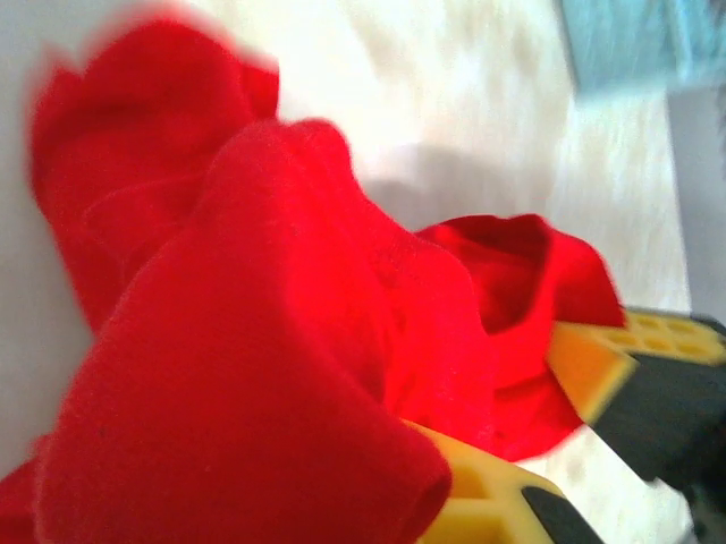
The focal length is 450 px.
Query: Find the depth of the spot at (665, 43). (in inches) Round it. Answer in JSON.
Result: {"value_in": 13}
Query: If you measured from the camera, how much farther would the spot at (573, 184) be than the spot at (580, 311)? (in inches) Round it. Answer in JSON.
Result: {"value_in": 7}
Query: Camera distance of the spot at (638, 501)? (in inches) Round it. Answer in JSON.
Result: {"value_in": 16}
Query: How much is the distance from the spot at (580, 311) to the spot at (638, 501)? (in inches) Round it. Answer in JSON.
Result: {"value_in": 13}
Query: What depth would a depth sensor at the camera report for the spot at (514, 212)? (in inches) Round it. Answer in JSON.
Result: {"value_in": 13}
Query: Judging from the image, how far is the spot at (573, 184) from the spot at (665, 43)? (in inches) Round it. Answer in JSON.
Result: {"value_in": 5}
